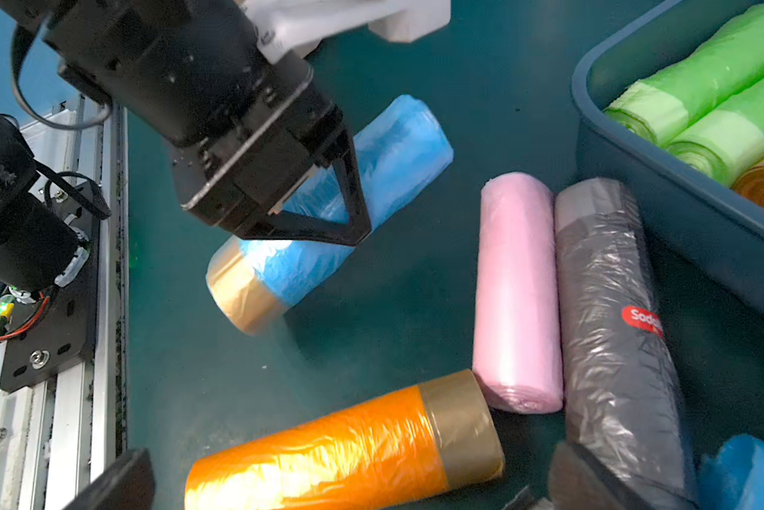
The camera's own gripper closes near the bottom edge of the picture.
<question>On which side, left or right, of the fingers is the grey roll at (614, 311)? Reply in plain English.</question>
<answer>The lateral correction needed for the grey roll at (614, 311) is to the right.</answer>
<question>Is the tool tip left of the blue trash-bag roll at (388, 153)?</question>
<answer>Yes.</answer>
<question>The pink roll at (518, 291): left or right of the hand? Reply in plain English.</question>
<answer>Relative to my fingers, the pink roll at (518, 291) is on my right.</answer>
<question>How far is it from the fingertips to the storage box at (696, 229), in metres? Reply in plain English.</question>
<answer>From the fingertips, the distance to the storage box at (696, 229) comes to 0.221 m.</answer>
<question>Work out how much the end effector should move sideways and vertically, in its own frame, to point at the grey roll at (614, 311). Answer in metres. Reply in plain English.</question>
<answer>The in-plane displacement from the gripper axis to the grey roll at (614, 311) amounts to 0.129 m to the right and 0.023 m down.</answer>
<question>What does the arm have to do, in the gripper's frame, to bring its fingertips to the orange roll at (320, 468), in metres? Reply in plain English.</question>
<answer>Using the gripper's own axes, the move from the fingertips to the orange roll at (320, 468) is 0.011 m to the left, 0.083 m down and 0.066 m forward.</answer>
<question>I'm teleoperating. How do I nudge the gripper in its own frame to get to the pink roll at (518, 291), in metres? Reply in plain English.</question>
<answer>Using the gripper's own axes, the move from the fingertips to the pink roll at (518, 291) is 0.094 m to the right, 0.029 m down and 0.126 m forward.</answer>
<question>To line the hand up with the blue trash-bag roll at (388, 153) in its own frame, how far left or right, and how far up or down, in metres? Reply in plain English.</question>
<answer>The sideways and vertical offset from the gripper's axis to the blue trash-bag roll at (388, 153) is 0.024 m to the right and 0.033 m up.</answer>
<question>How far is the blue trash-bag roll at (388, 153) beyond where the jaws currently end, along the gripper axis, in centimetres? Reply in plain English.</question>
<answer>The remaining forward travel before the fingers are even with the blue trash-bag roll at (388, 153) is 15.6 cm.</answer>
